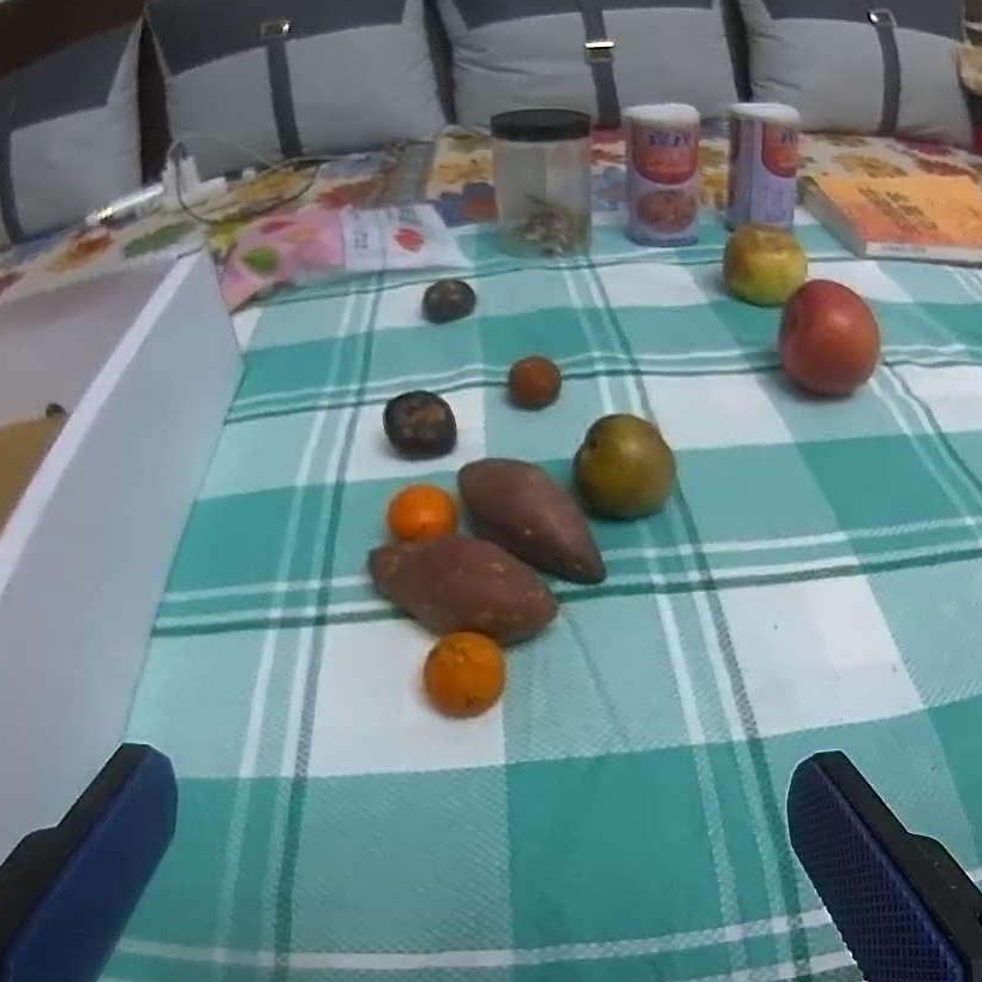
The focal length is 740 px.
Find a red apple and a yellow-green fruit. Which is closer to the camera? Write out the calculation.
Red apple: at (831, 334), depth ≈ 37.5 cm
Yellow-green fruit: at (623, 465), depth ≈ 33.1 cm
Compare the depths: 33.1 < 37.5
Closer: yellow-green fruit
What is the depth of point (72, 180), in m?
1.203
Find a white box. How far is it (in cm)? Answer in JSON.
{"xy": [30, 692], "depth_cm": 22.8}
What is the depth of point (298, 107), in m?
1.186
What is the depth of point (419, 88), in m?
1.210
